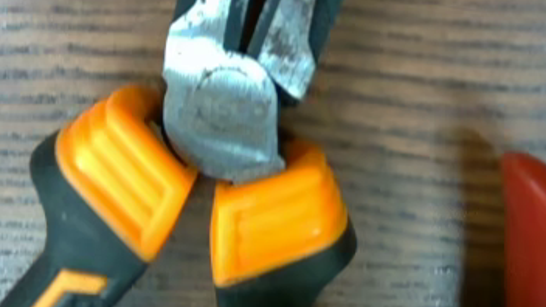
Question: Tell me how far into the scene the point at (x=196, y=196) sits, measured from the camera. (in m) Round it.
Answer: 0.08 m

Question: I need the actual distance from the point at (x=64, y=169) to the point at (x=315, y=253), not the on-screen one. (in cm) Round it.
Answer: 4 cm

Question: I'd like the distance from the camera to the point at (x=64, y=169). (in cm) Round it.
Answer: 7 cm

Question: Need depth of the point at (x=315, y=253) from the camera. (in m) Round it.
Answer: 0.07 m

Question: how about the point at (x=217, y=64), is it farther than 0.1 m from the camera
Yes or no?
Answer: No

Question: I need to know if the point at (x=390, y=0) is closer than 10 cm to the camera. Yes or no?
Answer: Yes

